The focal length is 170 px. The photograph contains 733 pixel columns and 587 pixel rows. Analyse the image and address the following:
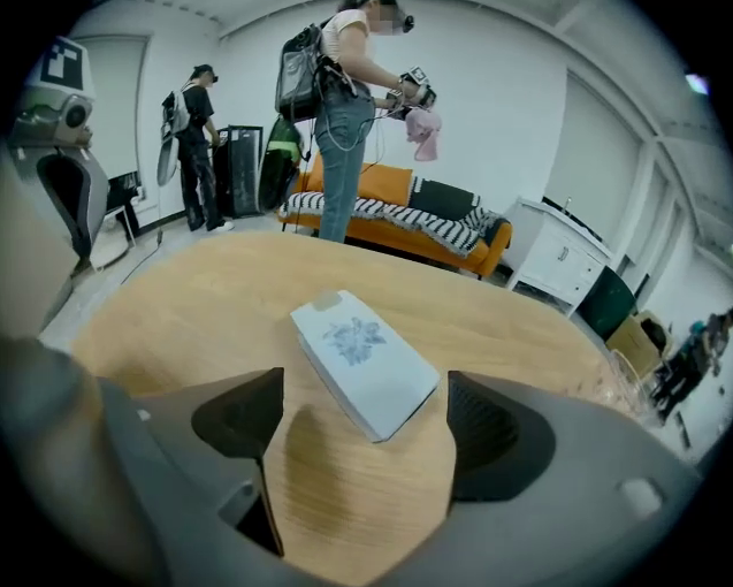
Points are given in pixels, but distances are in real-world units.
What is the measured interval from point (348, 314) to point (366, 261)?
0.599 ft

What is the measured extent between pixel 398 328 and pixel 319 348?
0.349 ft

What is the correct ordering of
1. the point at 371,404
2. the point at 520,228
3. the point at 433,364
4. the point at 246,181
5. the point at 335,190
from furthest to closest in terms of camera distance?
the point at 246,181 → the point at 520,228 → the point at 335,190 → the point at 433,364 → the point at 371,404

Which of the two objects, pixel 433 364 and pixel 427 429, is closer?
pixel 427 429

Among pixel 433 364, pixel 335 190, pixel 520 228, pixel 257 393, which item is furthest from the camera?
pixel 520 228

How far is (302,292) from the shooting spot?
22.0cm

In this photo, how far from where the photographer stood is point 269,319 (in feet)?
0.581

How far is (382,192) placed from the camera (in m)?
1.342

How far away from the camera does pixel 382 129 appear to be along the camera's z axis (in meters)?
1.219

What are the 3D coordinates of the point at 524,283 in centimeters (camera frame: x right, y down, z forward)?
(158.6, -9.2, 140.3)

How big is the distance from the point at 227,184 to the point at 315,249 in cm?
207.7

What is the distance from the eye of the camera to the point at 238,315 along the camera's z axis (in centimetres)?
17.1

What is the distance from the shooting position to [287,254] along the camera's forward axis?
0.289 m

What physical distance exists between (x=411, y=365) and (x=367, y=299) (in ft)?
0.401

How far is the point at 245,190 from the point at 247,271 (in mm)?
2148

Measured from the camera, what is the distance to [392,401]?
0.101m

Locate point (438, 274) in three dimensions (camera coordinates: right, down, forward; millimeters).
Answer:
(142, -37, 326)

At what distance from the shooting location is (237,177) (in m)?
1.416

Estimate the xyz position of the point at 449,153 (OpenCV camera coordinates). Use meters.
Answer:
(0.734, -1.229, 1.200)

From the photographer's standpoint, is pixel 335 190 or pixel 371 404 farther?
pixel 335 190

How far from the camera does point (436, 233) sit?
3.358 feet

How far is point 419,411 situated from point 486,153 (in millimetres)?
1926

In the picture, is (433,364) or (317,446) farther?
(433,364)
